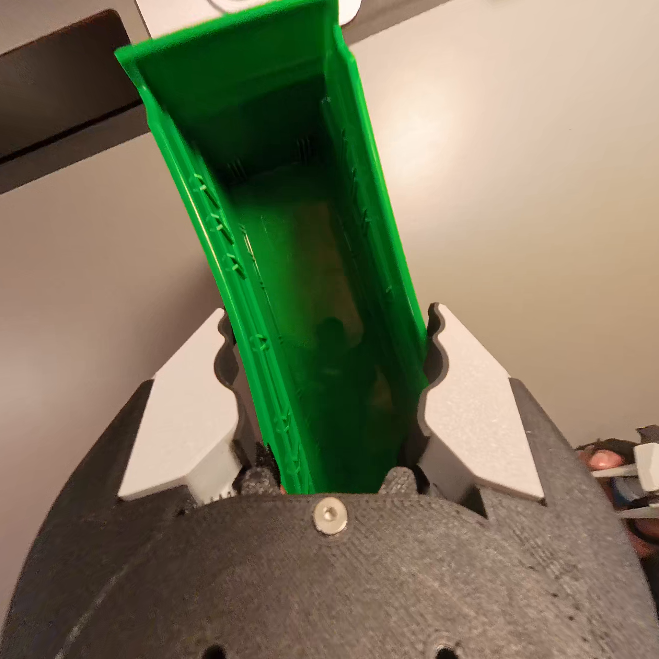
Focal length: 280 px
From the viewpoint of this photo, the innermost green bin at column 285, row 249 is 21.1cm away.
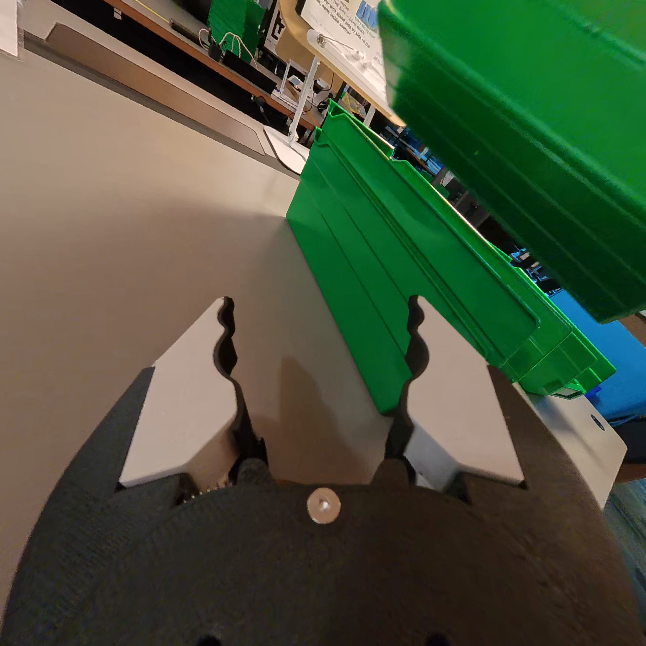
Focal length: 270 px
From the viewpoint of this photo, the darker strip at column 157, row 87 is 37.2cm away.
